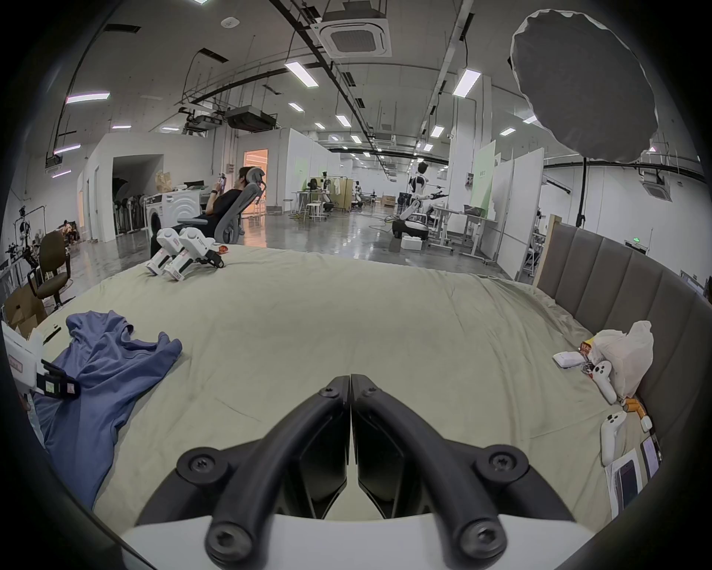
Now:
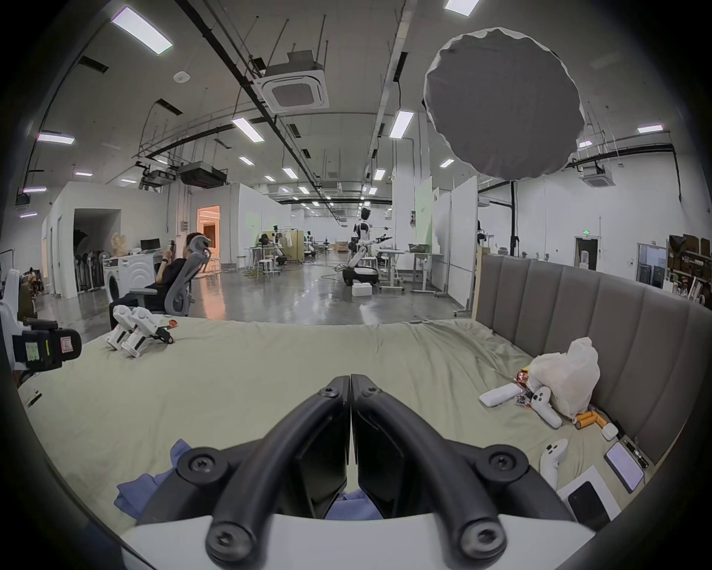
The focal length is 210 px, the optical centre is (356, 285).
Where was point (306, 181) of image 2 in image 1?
[359, 130]
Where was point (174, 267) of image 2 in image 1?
[227, 197]
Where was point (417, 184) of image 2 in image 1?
[477, 147]
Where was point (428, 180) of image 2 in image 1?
[491, 144]
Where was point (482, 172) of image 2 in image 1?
[561, 141]
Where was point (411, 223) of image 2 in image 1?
[467, 186]
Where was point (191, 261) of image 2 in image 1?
[246, 192]
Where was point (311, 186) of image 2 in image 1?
[363, 136]
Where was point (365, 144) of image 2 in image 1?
[424, 99]
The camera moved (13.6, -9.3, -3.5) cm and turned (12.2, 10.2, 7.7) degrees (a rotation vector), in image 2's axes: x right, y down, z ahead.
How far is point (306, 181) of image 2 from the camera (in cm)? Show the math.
Same point in image 1: (359, 130)
Lens distortion: too large to triangulate
Estimated depth ≈ 712.8 cm
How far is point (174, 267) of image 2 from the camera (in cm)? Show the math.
Same point in image 1: (227, 197)
Lens distortion: too large to triangulate
Estimated depth ≈ 123.9 cm
